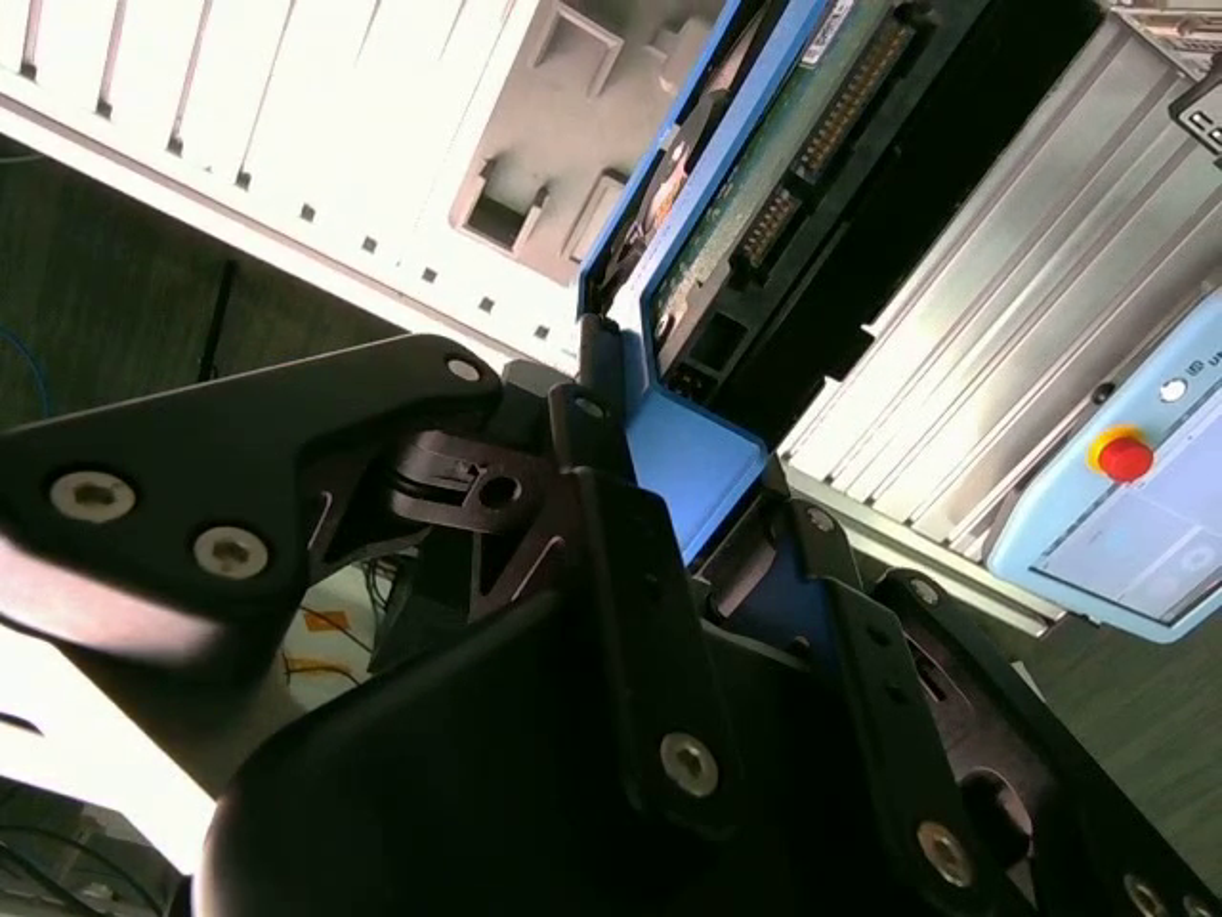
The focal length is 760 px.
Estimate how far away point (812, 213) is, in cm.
12.7
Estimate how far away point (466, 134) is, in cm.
43.4
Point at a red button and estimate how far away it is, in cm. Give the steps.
Position in the image: (1127, 457)
Opposite edges: (1104, 445), (1145, 473)
Size in pixels = √((1145 − 1104)² + (473 − 445)²) = 50 px
Actual size ≈ 3.1 cm
Depth = focal length × actual size ÷ size in pixels = 760 × 3.1 ÷ 50 = 47.1 cm
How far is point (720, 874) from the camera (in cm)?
6.7
